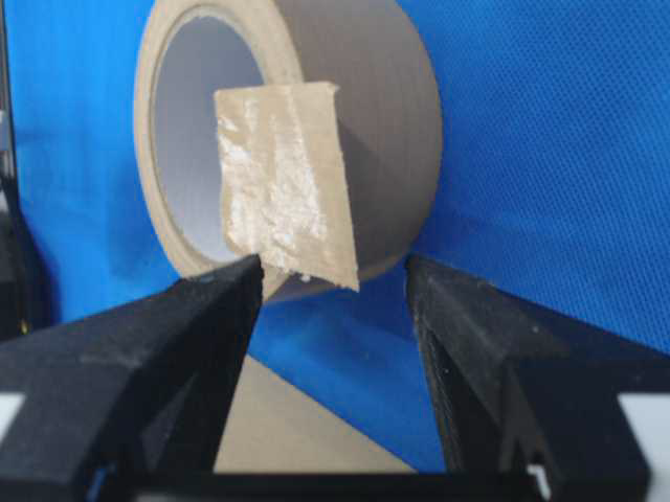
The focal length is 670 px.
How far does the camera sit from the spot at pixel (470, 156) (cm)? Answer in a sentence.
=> It's roughly 17.7 centimetres from the lens.
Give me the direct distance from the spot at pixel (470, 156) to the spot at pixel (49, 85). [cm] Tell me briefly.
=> 33.6 centimetres or so.
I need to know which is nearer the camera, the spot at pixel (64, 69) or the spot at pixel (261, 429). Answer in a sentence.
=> I'd say the spot at pixel (261, 429).
